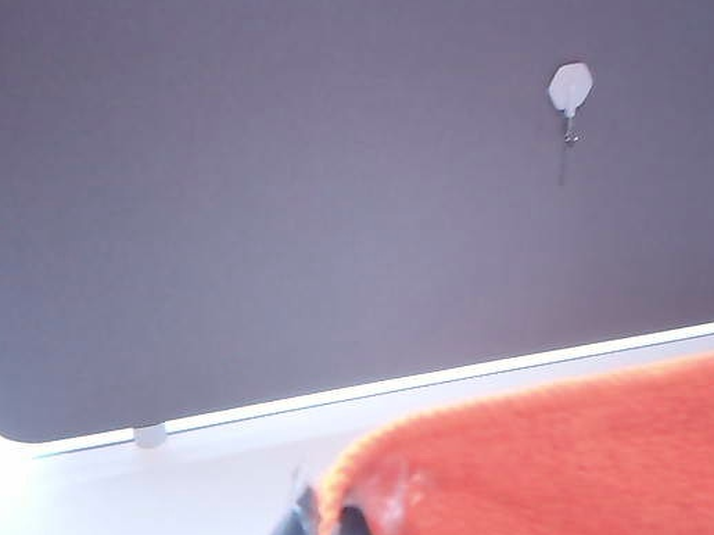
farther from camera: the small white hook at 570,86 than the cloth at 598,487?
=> Yes.
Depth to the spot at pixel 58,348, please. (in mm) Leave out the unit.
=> 427
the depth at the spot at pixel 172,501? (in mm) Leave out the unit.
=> 438
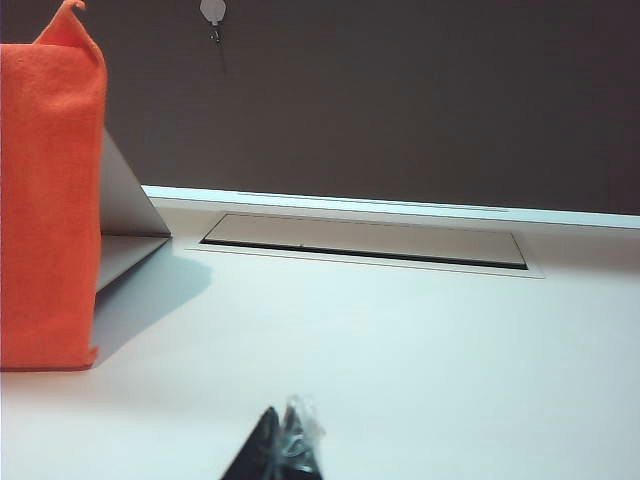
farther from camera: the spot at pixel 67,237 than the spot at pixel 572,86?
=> No.
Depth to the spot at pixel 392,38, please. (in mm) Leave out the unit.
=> 526
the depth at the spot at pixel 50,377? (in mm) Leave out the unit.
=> 336
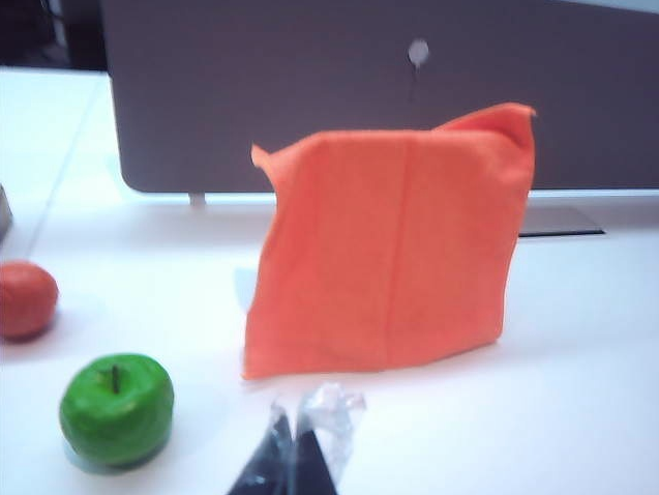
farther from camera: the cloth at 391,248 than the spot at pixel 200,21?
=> No.
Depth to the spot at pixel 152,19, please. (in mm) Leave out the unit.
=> 569
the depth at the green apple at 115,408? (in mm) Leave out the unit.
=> 334
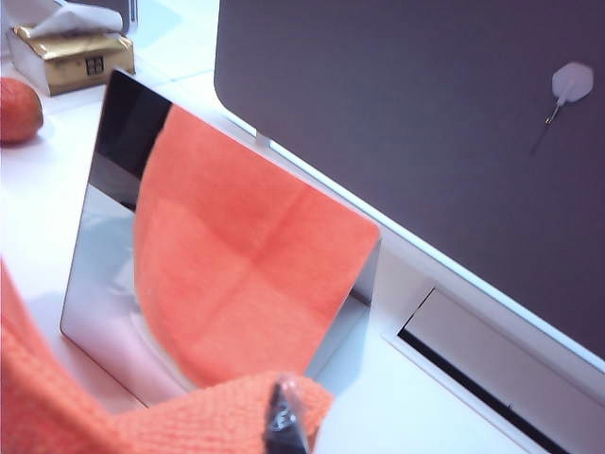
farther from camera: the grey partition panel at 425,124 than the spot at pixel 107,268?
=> Yes.
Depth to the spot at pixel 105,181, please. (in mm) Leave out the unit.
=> 290
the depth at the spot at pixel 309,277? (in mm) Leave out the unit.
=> 230
